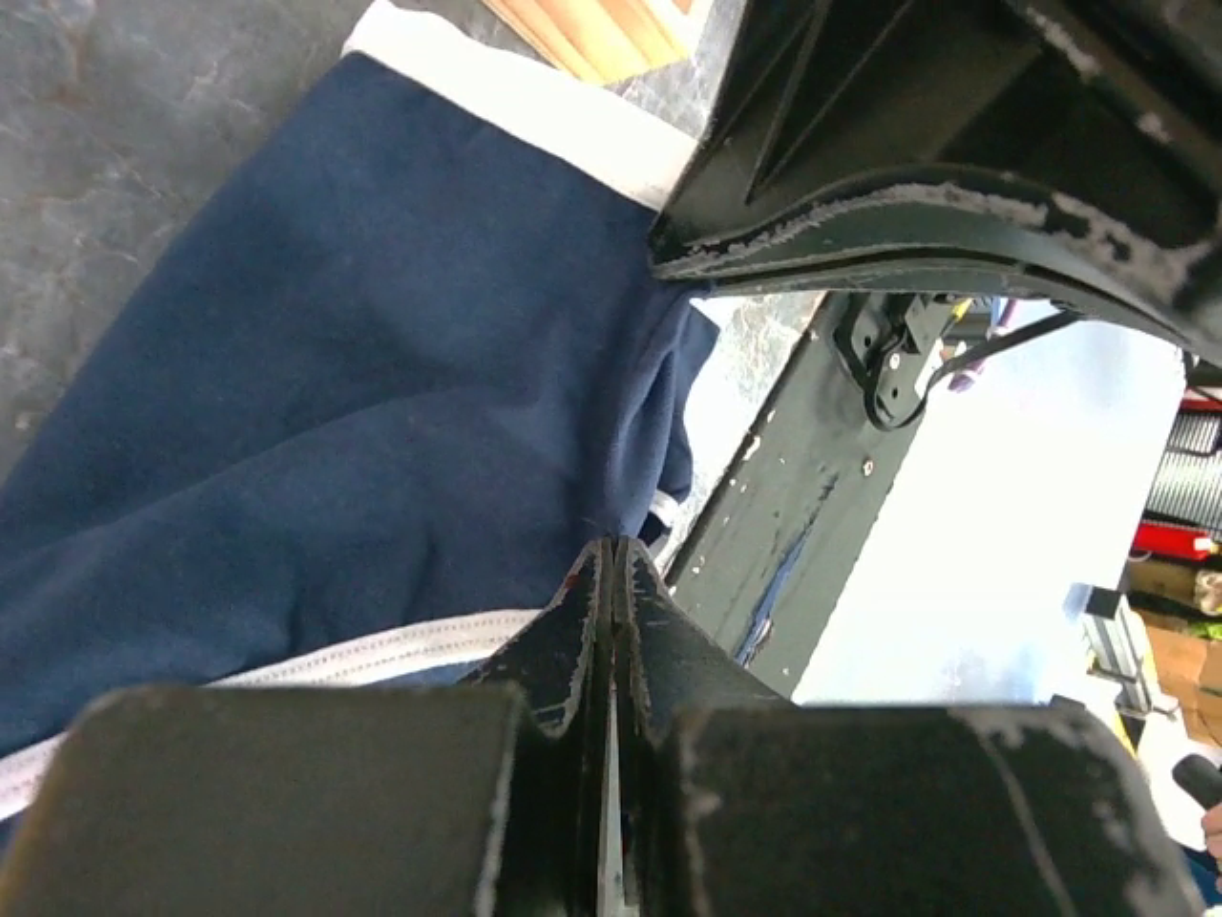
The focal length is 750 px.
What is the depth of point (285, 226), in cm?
16.6
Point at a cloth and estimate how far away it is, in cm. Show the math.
Pixel: (401, 373)
Edges: (131, 302), (464, 612)
Size in pixels = √((464 − 131)² + (612 − 302)²) = 455 px
True size ≈ 9.7 cm
Depth = focal length × true size / size in pixels = 750 × 9.7 / 455 = 16.0 cm
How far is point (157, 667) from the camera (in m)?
0.14
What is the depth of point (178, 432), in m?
0.16
